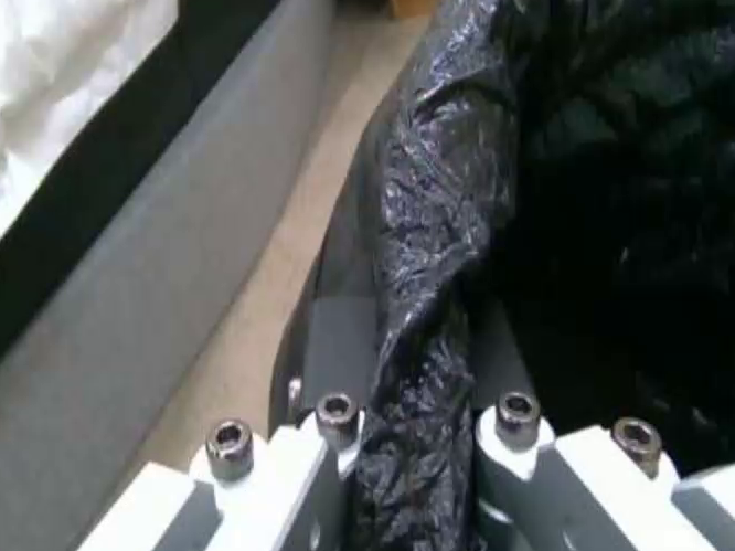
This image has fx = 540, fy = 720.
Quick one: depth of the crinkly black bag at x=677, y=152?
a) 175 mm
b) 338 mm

a

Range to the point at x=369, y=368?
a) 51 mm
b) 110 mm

b

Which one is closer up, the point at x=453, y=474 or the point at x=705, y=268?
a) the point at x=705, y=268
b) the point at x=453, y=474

b

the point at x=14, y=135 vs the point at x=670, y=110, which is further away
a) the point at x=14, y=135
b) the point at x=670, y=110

a

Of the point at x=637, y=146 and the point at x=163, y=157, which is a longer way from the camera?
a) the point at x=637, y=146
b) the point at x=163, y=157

b

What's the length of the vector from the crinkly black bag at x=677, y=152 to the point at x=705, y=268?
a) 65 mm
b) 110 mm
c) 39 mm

c

